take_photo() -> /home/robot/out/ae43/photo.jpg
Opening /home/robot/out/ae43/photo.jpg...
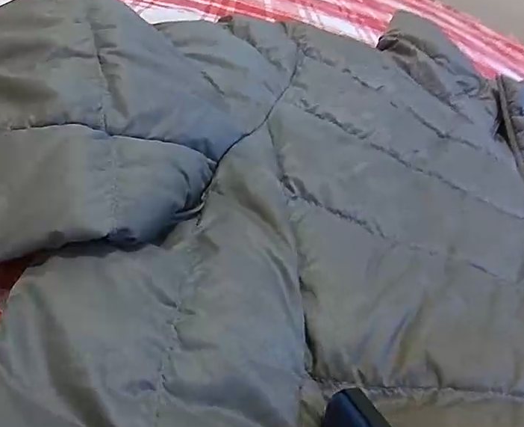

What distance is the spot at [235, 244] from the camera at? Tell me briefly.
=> Around 142 millimeters.
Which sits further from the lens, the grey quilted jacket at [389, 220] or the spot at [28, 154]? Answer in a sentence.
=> It would be the grey quilted jacket at [389, 220].
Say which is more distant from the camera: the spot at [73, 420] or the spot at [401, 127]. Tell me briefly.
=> The spot at [401, 127], by depth.
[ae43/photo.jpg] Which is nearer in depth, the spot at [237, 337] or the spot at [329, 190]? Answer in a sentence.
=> The spot at [237, 337] is nearer.
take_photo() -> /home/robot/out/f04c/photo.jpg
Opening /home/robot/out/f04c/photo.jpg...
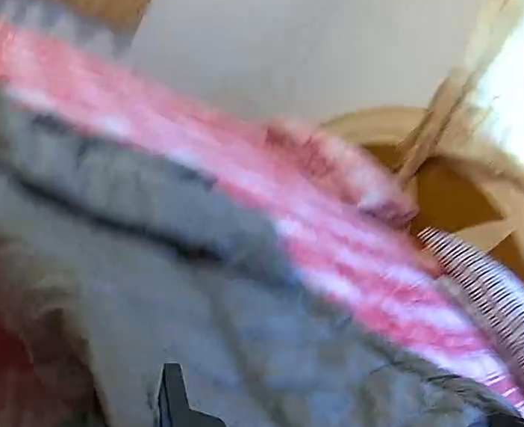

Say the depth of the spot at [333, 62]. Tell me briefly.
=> About 2412 millimeters.
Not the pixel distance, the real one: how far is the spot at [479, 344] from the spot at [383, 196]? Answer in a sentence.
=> I'd say 773 millimeters.
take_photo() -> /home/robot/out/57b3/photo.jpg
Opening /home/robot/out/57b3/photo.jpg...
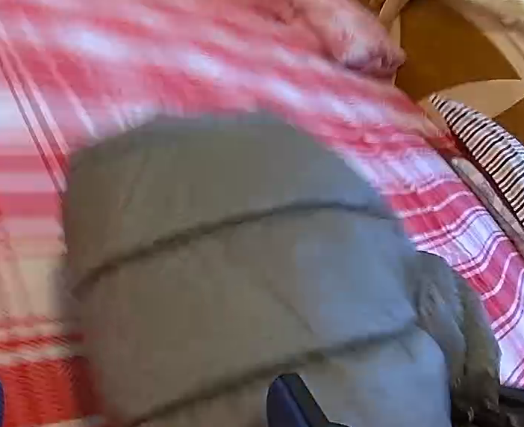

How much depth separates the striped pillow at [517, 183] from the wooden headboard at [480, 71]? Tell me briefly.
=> 361 millimeters more distance.
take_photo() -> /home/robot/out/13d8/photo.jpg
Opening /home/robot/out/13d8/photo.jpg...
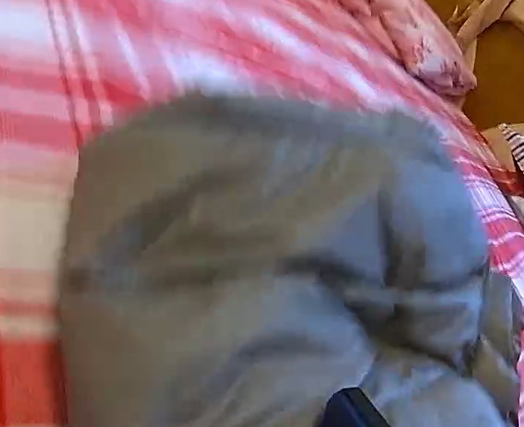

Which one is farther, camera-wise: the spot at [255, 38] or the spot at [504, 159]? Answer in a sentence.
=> It would be the spot at [504, 159].
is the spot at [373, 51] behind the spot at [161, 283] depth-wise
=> yes
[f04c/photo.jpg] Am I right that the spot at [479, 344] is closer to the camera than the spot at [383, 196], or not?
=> yes
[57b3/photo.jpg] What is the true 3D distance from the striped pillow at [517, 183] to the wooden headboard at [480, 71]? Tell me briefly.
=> Somewhere around 532 millimeters.
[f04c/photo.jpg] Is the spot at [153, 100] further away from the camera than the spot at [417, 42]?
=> no
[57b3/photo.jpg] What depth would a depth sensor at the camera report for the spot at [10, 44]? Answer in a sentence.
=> It's about 396 millimeters away.
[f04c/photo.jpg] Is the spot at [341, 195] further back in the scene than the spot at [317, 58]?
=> no
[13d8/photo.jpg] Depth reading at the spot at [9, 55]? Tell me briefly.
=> Roughly 225 millimeters.
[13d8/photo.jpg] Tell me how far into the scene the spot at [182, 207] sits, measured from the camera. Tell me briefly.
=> Approximately 146 millimeters.
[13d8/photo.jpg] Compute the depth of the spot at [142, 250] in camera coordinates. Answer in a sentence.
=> It's 139 millimeters away.
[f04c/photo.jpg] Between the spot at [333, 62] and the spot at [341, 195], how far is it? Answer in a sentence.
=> That's roughly 1145 millimeters.
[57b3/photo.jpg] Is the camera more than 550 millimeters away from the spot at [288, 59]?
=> yes
